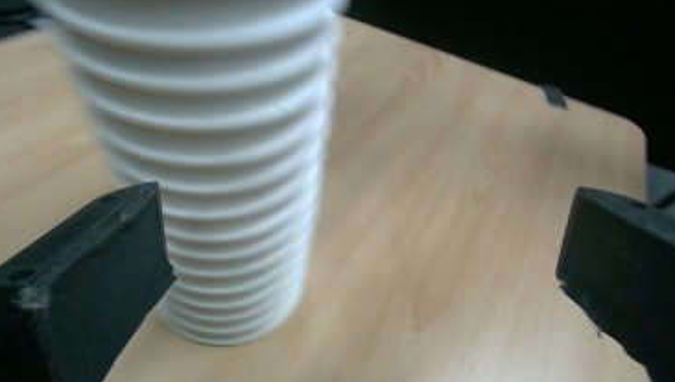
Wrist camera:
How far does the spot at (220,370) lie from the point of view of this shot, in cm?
About 20.4 cm
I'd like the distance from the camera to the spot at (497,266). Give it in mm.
About 278 mm
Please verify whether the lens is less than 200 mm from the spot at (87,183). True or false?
False
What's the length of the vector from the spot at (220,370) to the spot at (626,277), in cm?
About 18.8 cm
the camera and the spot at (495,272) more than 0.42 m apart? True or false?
False
